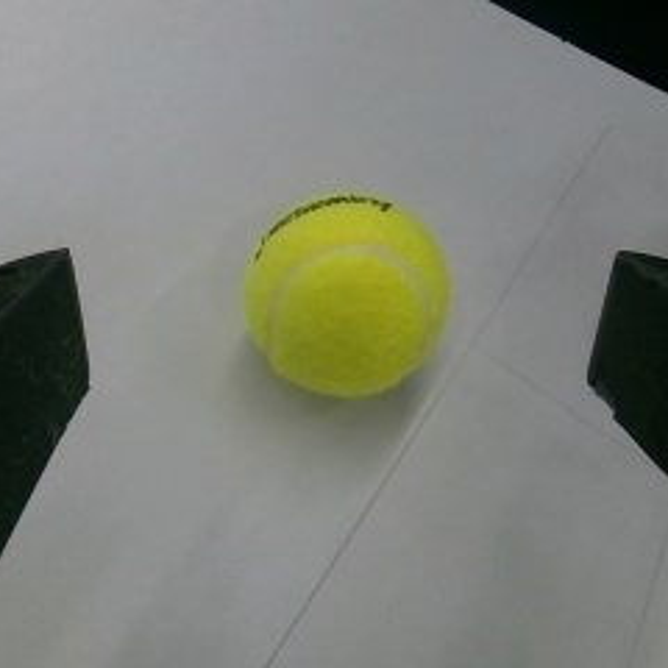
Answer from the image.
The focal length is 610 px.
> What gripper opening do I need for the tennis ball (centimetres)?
Approximately 6.3 cm.
